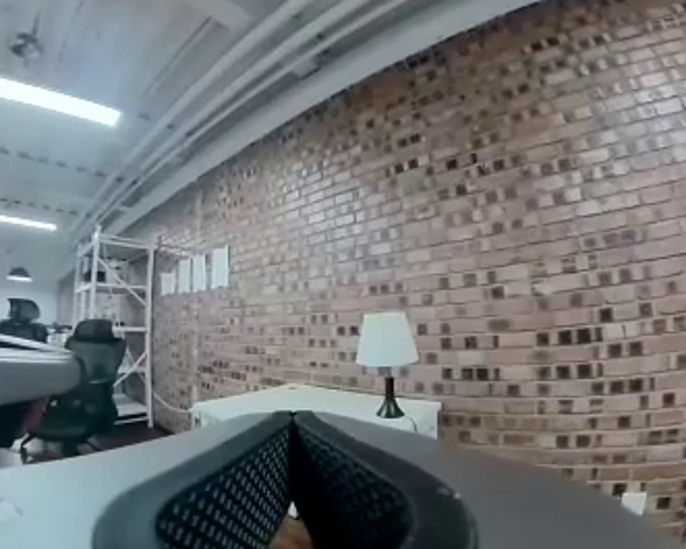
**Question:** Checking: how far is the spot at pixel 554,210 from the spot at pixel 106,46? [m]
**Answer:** Close to 2.83 metres.

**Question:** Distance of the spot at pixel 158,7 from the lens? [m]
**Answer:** Estimated at 1.35 metres.

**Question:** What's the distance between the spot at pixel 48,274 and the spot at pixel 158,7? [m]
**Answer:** Somewhere around 5.02 metres.

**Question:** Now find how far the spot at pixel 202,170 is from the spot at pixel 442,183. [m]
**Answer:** Around 2.10 metres, point to point.

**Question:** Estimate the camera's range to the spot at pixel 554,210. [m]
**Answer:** The spot at pixel 554,210 sits about 1.04 metres away.

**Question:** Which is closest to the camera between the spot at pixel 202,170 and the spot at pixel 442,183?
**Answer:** Closer: the spot at pixel 442,183

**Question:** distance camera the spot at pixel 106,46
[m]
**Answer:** It's about 1.51 metres away.

